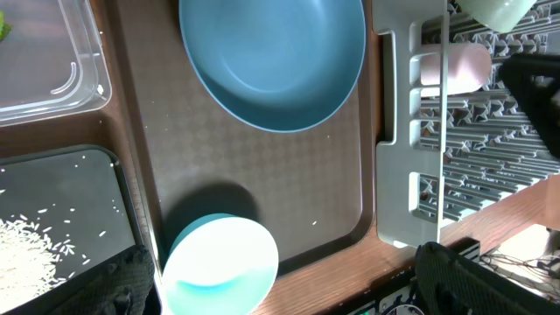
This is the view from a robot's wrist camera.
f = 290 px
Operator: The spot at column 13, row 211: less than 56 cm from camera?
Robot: Yep.
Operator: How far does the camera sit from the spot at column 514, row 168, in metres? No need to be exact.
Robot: Around 0.52 m.
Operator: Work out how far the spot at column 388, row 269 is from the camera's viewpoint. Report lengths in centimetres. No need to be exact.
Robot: Around 49 cm.
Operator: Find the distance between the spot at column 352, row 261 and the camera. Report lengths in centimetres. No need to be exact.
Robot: Around 44 cm.
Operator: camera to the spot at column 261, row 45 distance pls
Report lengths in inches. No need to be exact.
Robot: Around 12 in.
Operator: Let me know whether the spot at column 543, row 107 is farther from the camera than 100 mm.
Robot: Yep.
